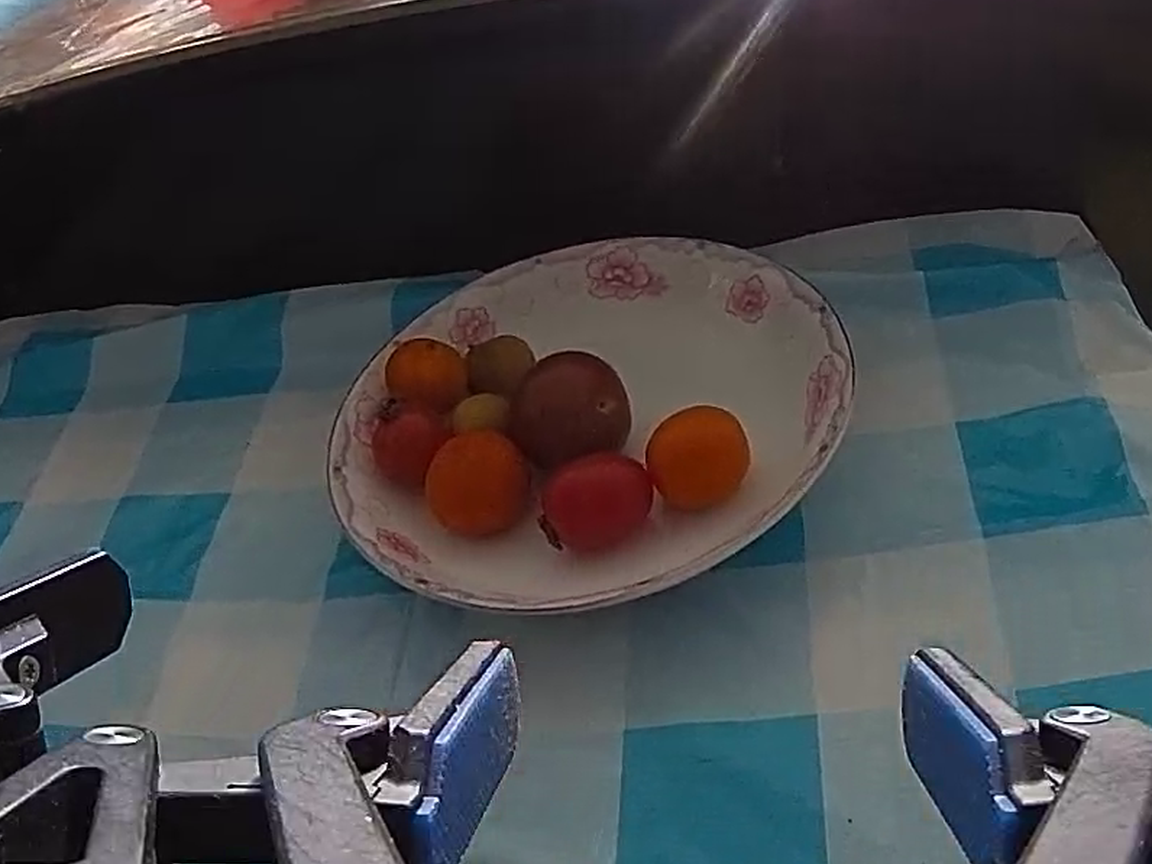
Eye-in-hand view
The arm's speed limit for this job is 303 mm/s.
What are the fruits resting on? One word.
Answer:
Plate
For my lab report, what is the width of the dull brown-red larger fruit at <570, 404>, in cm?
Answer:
3.9 cm
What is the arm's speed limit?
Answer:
303 mm/s
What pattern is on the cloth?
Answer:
Blue and white checks
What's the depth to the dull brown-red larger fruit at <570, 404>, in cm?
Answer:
33.9 cm
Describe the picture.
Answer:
A gripper with blue pads faces a floral-rimmed white plate of orange, red, green and brownish round fruits on a checked cloth.
